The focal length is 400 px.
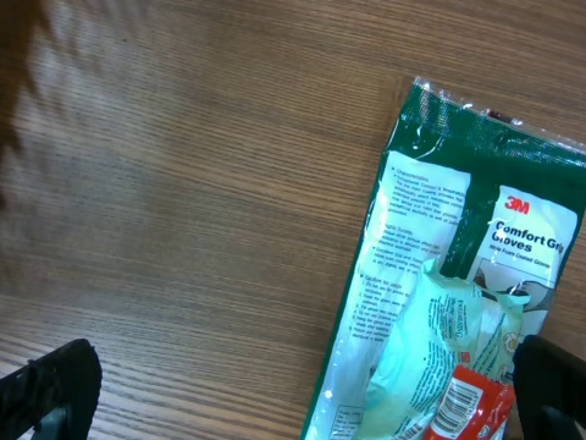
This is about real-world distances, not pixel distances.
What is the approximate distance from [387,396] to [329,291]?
69mm

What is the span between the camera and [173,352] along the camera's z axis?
250mm

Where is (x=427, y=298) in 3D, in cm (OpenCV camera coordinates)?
(7.2, 4.2, 20.9)

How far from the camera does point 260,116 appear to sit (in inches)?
9.71

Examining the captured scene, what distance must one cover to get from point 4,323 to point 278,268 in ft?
0.562

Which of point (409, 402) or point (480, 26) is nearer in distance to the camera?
point (409, 402)

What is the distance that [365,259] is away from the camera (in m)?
0.236

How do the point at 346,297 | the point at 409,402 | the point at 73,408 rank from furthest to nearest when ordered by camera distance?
1. the point at 346,297
2. the point at 409,402
3. the point at 73,408

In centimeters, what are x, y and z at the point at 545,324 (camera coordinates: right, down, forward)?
(16.8, 6.9, 25.5)

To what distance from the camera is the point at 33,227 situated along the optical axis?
0.806 ft

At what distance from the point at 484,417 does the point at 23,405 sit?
19.3cm

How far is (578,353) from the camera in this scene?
25.7 centimetres

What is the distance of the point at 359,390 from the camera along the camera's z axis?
0.234 meters

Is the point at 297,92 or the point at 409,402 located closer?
the point at 409,402

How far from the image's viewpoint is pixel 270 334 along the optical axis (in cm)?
25.0

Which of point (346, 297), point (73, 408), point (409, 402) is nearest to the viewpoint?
point (73, 408)

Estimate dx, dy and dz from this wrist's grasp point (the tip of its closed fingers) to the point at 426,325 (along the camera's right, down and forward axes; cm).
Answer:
(6.9, 2.2, 11.3)

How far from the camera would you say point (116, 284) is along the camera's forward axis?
24.7cm

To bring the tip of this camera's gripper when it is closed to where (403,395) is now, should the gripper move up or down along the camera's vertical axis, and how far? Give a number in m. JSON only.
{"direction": "down", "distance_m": 0.060}

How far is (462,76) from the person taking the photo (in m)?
0.249

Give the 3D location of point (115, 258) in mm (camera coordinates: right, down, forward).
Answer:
(-109, 24, 247)

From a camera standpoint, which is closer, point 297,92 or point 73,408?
point 73,408

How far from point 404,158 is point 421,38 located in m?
0.080

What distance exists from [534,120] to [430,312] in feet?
0.487

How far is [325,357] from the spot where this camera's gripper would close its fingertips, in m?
0.155

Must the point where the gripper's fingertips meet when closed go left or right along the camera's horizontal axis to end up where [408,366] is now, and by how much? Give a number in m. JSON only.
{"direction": "right", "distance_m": 0.061}

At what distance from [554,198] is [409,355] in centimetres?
13.7
